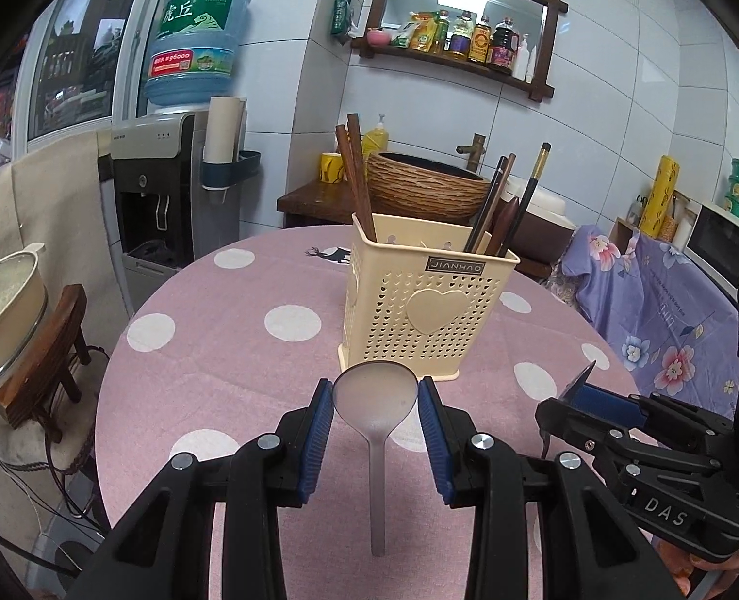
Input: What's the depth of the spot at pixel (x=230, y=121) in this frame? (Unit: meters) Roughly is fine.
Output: 0.53 m.
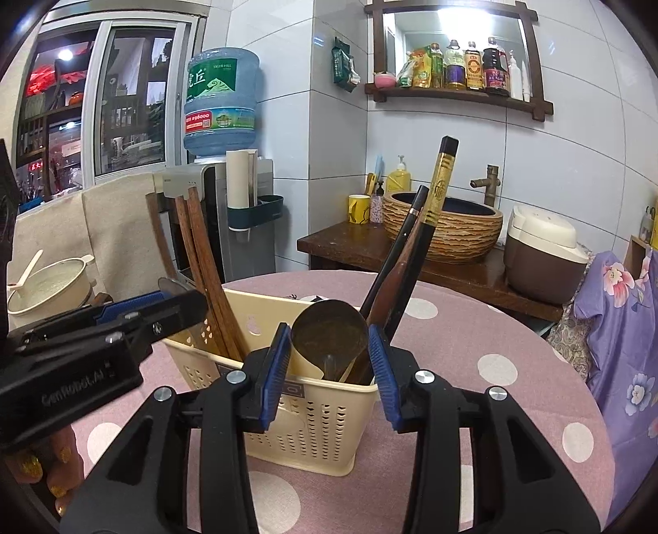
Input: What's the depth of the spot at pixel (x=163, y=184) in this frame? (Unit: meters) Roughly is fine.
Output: 0.75 m.
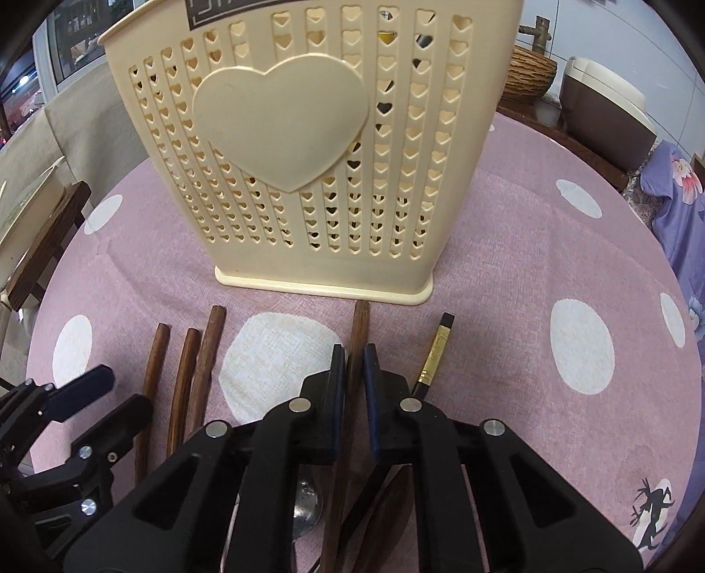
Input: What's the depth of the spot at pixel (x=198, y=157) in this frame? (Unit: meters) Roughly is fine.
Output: 0.08 m.
